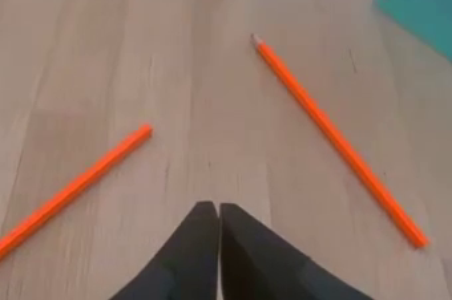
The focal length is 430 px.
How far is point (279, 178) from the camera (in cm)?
25.1
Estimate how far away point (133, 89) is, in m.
0.28
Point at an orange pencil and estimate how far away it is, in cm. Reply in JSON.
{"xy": [356, 163], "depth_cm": 25.5}
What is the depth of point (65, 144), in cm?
25.1
